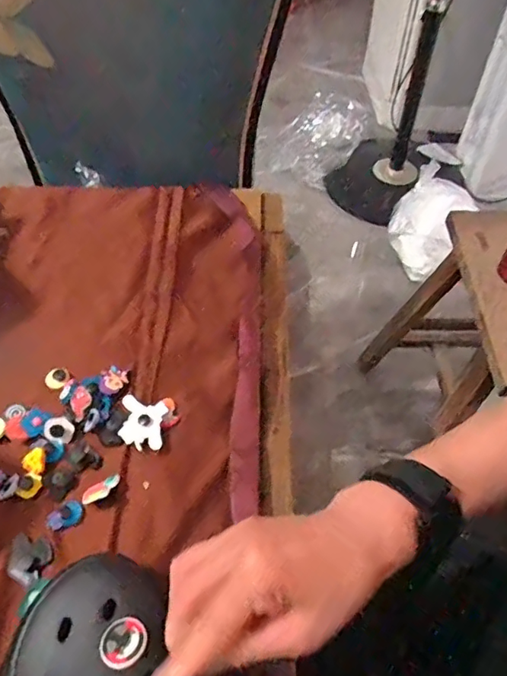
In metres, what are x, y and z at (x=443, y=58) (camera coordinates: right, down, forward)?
(0.481, -0.708, 1.326)

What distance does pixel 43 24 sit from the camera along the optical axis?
0.565 meters

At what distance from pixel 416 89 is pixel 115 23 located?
3.621ft

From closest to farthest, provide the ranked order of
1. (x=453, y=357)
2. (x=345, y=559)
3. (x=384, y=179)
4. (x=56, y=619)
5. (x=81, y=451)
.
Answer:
(x=345, y=559)
(x=56, y=619)
(x=81, y=451)
(x=453, y=357)
(x=384, y=179)

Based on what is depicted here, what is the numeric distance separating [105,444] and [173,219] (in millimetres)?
274

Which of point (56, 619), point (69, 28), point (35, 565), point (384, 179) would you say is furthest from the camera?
point (384, 179)

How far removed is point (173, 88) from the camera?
23.28 inches

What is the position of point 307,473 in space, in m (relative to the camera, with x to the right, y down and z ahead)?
(0.111, 0.278, 1.073)

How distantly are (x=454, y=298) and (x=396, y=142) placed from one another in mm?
721

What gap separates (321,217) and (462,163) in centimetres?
44.5

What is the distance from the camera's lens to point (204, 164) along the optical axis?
646 mm

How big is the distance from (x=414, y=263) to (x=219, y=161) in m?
0.772

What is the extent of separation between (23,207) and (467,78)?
48.47 inches

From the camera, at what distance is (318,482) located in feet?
3.490

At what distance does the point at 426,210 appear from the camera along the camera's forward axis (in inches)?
49.04

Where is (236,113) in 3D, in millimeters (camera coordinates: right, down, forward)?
(-20, -260, 605)

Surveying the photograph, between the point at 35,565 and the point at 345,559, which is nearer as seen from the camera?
the point at 345,559

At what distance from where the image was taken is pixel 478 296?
0.718 m

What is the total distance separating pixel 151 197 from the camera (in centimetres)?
63.0

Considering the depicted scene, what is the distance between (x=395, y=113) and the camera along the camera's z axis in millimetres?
1467

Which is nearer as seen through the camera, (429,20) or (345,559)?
(345,559)

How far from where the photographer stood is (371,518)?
303 millimetres
